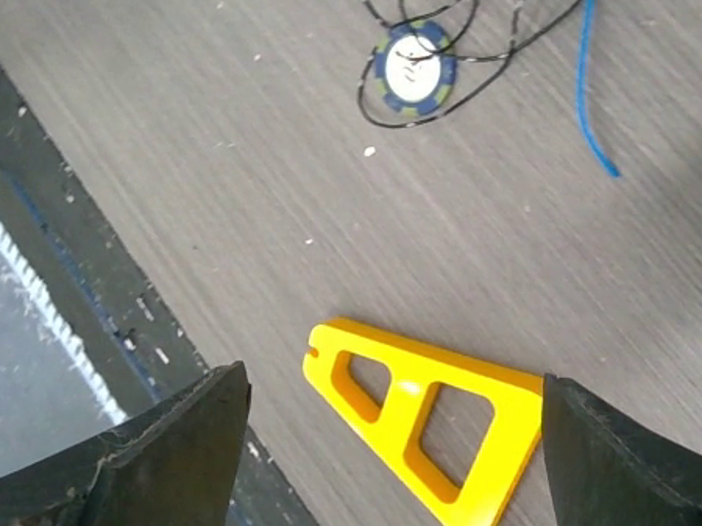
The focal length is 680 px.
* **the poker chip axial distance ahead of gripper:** 18.0 cm
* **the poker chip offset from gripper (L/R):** right 0.6 cm
